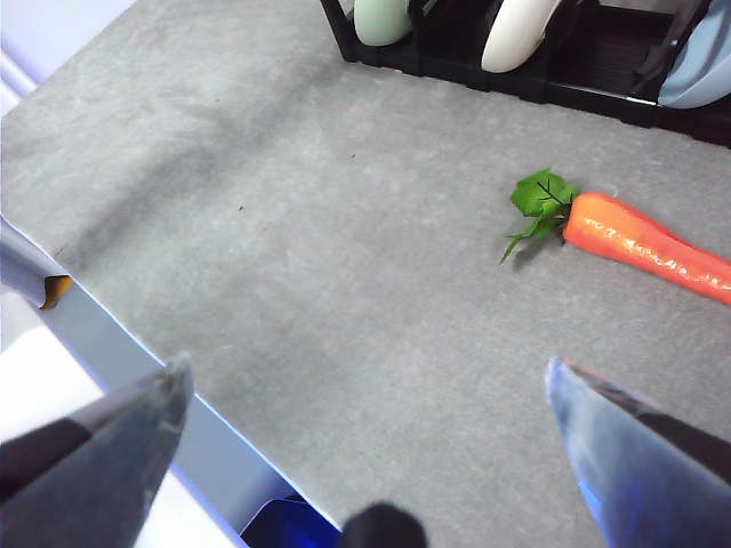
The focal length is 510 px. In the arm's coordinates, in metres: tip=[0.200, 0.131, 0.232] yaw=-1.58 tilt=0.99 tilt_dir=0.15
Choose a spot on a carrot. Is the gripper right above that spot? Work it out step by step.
Carrot: pixel (600, 223)
Going straight down, the gripper lands at: (457, 520)
Gap right in the picture ≈ 0.115 m
Gap up in the picture ≈ 0.172 m
Picture right, in the arm's axes = (cos(yaw), sin(yaw)) = (cos(-1.58), sin(-1.58)) = (-0.009, -1.000)
Picture up, in the arm's axes = (-sin(yaw), cos(yaw)) = (1.000, -0.009)
Move = gap right × picture right + gap up × picture up = 0.115 × (-0.009, -1.000) + 0.172 × (1.000, -0.009) = (0.171, -0.117) m
Goal = tip + move = (0.200, 0.131) + (0.171, -0.117) = (0.371, 0.014) m
Distance to move = √(0.171² + (-0.117)²) = 0.207 m
Lined up (within 0.02 m)? 0.207 ≥ 0.02, so no
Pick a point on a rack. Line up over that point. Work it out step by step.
Rack: pixel (602, 62)
Going straight down, the gripper lands at: (457, 520)
Gap right in the picture ≈ 0.166 m
Gap up in the picture ≈ 0.370 m
Picture right, in the arm's axes = (cos(yaw), sin(yaw)) = (cos(-1.58), sin(-1.58)) = (-0.009, -1.000)
Picture up, in the arm's axes = (-sin(yaw), cos(yaw)) = (1.000, -0.009)
Move = gap right × picture right + gap up × picture up = 0.166 × (-0.009, -1.000) + 0.370 × (1.000, -0.009) = (0.369, -0.169) m
Goal = tip + move = (0.200, 0.131) + (0.369, -0.169) = (0.569, -0.038) m
Distance to move = √(0.369² + (-0.169)²) = 0.406 m
Lined up before the move (within 0.02 m)? 0.406 ≥ 0.02, so no
